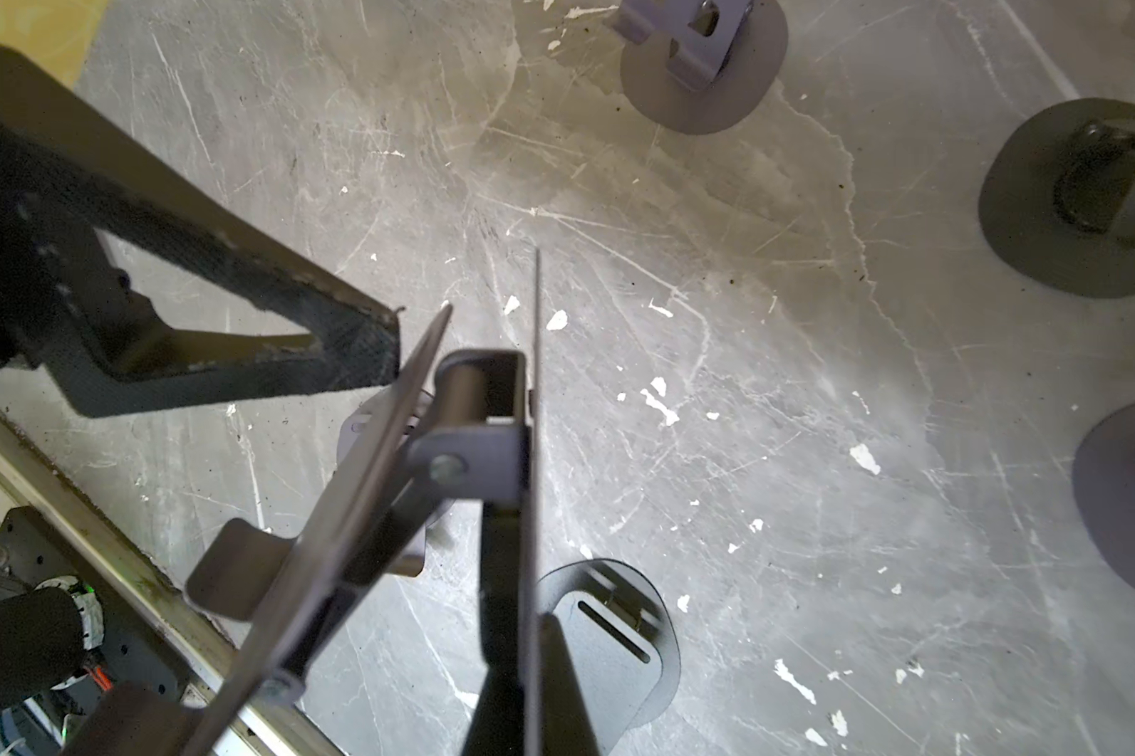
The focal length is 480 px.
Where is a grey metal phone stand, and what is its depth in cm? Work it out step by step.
Position in the image: (1083, 213)
Opposite edges: (1084, 99), (1084, 295)
Size in the image = 295 - 99 = 196 px
Physical size: about 8.6 cm
Depth = focal length * physical size / size in the image = 480 * 8.6 / 196 = 21.1 cm
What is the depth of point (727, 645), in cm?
24.6
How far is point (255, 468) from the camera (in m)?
0.33
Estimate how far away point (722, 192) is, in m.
0.26
